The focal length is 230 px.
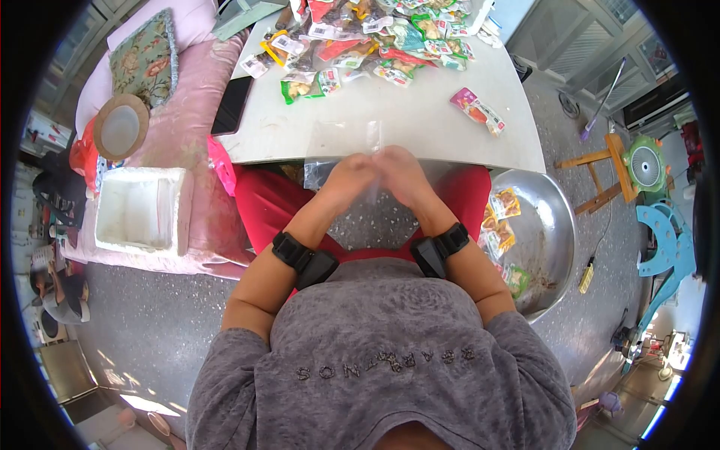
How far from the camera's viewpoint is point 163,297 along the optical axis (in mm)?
822

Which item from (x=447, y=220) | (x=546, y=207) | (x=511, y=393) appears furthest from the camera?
(x=546, y=207)

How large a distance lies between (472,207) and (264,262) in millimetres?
404

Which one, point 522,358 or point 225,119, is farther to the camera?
point 225,119

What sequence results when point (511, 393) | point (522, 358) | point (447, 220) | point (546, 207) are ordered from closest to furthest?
point (511, 393)
point (522, 358)
point (447, 220)
point (546, 207)

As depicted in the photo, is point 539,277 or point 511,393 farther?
point 539,277

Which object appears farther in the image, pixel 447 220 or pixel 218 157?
pixel 218 157

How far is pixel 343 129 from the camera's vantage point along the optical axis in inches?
16.52

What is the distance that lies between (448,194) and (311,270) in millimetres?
296

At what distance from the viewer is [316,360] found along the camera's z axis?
176mm

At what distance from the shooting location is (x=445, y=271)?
32.9 centimetres

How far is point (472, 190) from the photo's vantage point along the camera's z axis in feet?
1.427

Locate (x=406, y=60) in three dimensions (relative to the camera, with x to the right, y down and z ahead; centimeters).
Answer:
(10.0, -36.3, 40.2)

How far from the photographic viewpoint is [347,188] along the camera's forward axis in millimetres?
325

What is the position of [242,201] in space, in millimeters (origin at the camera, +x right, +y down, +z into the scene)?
(-257, -52, 445)

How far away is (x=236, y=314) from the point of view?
0.259 m

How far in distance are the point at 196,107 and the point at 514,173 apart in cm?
122.3

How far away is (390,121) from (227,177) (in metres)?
0.358

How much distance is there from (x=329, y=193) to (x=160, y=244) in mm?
459

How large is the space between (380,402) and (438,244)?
24.0 centimetres

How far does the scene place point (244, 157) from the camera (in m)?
0.417

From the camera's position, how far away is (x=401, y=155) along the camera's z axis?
337 millimetres

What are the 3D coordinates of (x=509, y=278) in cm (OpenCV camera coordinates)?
(65.3, 23.6, 84.3)
